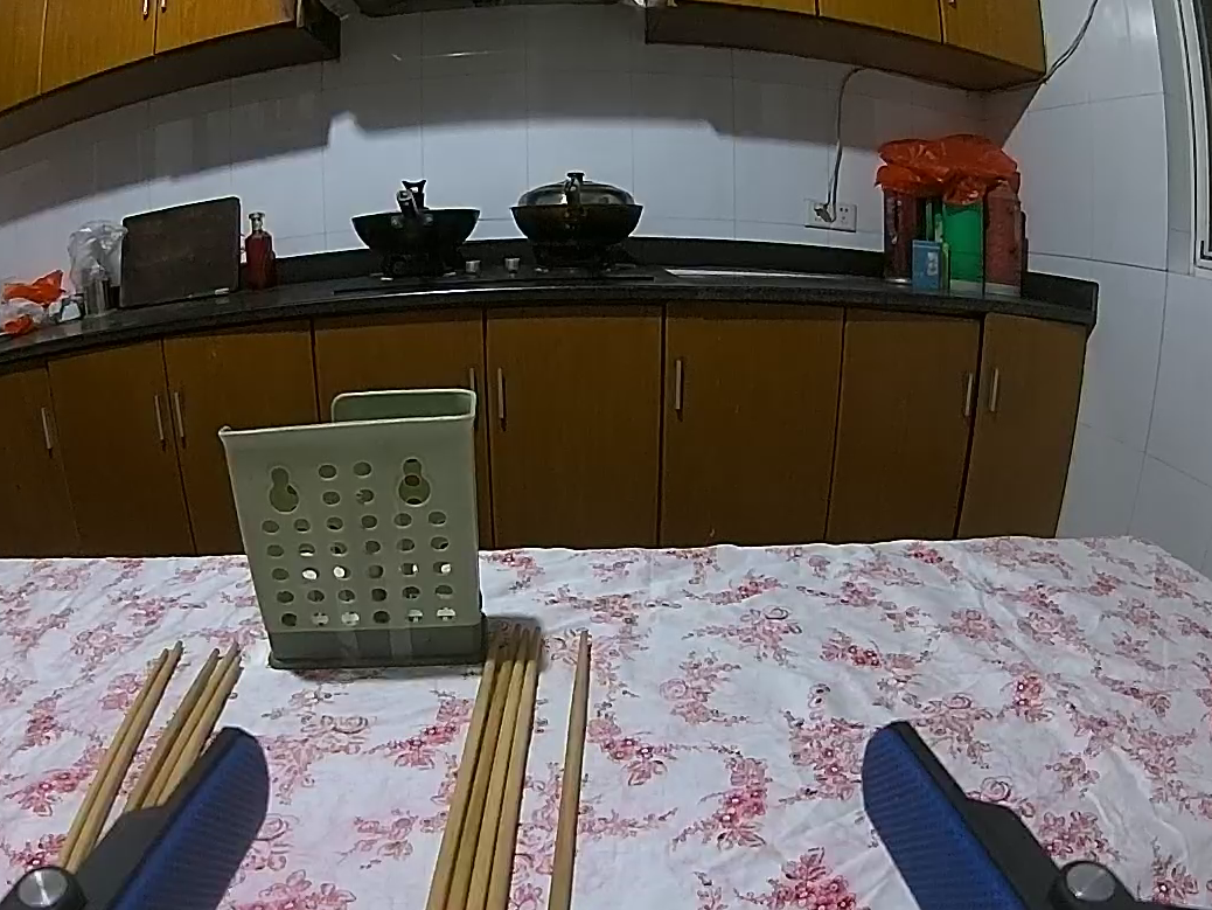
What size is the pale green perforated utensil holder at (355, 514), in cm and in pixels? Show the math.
True span ≈ 15.9 cm
Edges: (347, 393), (356, 665)
Span in pixels = √((356 - 347)² + (665 - 393)²) = 272 px
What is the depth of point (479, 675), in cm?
40.0
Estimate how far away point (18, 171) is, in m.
1.72
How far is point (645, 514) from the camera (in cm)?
166.3
